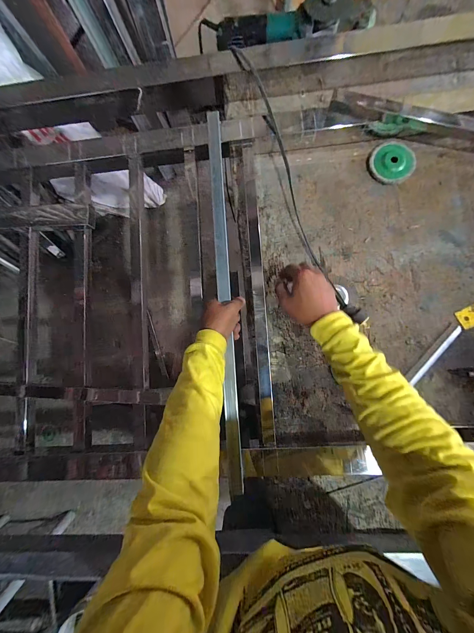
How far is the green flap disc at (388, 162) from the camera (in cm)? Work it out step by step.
Edge pixels: (367, 162), (416, 162)
Real size ≈ 10.8 cm
Size in pixels = 416 − 367 = 49 px
Focal length ≈ 250 px
Distance from the camera = focal length × real size ÷ size in pixels = 250 × 10.8 ÷ 49 = 55.1 cm
